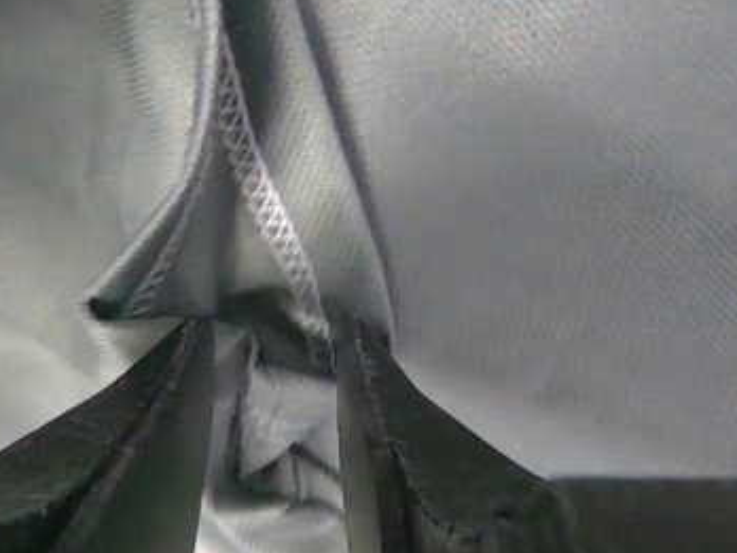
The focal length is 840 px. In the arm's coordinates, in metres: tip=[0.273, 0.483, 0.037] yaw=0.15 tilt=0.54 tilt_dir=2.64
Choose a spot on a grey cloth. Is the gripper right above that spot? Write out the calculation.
Grey cloth: at (536, 51)
Where the gripper would land: (297, 306)
Error right in the picture ~ 0.036 m
Error up in the picture ~ 0.054 m
Picture right, in the arm's axes = (cos(yaw), sin(yaw)) = (cos(0.15), sin(0.15)) = (0.989, 0.149)
Picture up, in the arm's axes = (-sin(yaw), cos(yaw)) = (-0.149, 0.989)
Move = error right * picture right + error up * picture up = 0.036 * (0.989, 0.149) + 0.054 * (-0.149, 0.989) = (0.028, 0.059) m
Target = tip + move = (0.273, 0.483) + (0.028, 0.059) = (0.301, 0.542) m
Distance to move = sqrt(0.028**2 + 0.059**2) = 0.065 m
Lined up (within 0.02 m)? 0.065 >= 0.02, so no
